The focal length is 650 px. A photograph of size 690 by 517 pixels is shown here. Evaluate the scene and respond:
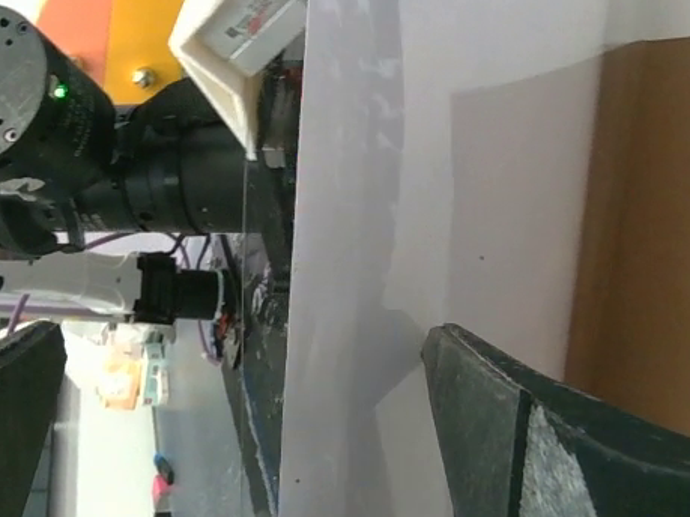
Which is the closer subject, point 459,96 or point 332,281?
point 332,281

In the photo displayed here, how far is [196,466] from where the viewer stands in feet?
2.99

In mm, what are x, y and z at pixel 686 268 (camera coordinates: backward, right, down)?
(-231, 113, 3)

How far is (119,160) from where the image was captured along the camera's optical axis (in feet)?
0.82

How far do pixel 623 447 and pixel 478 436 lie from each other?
3.9 cm

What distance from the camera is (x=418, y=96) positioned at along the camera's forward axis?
163 mm

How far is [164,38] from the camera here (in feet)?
2.15

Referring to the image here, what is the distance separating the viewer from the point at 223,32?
0.19 m

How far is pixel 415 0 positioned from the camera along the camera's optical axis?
0.531ft

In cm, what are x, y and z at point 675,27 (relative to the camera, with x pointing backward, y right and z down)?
(-24.3, 11.6, -8.2)

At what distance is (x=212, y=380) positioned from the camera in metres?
0.85

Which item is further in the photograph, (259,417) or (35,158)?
(259,417)

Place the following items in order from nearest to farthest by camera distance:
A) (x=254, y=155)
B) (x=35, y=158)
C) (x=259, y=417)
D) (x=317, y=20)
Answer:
(x=317, y=20) < (x=35, y=158) < (x=254, y=155) < (x=259, y=417)

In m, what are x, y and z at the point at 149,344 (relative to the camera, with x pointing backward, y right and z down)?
(-1.388, -0.429, 0.189)

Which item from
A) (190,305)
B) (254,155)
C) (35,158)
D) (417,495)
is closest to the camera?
(417,495)

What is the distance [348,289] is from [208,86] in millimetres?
93

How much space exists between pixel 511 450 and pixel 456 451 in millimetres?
29

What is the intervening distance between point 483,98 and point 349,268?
2.47 inches

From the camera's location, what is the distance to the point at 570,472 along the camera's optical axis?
81mm

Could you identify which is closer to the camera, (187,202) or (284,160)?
(284,160)

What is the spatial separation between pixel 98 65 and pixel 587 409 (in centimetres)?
65.8

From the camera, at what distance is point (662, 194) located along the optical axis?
0.24 m

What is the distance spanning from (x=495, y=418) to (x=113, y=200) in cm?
20.1
